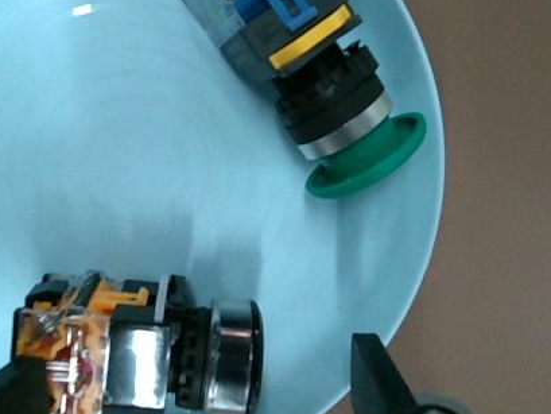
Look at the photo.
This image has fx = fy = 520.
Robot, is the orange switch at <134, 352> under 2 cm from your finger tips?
No.
